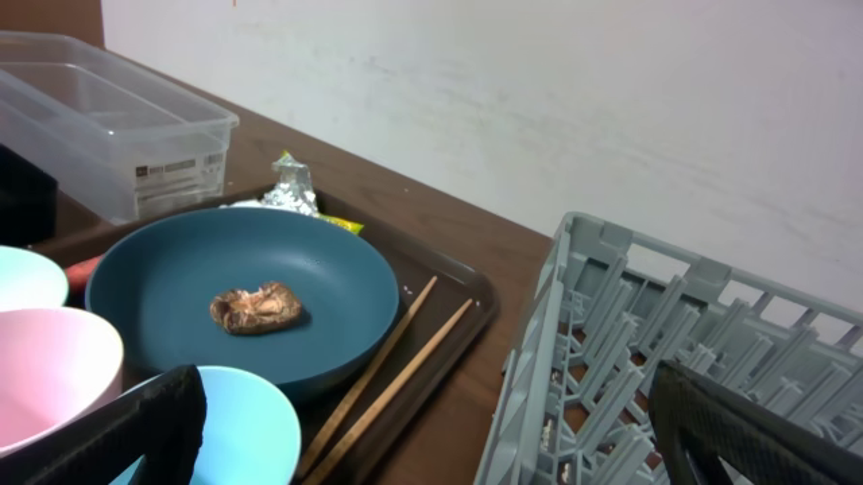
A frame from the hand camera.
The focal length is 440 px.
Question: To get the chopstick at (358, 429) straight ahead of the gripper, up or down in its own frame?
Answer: Down.

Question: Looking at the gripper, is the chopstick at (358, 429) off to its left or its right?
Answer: Left.

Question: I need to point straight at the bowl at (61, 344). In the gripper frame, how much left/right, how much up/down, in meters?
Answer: Left: 0.167 meters, down: 0.054 meters.

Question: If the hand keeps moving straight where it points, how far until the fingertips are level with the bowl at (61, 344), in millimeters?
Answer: 86 millimeters.

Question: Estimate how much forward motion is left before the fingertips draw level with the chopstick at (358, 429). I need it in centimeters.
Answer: 12.8 centimeters.

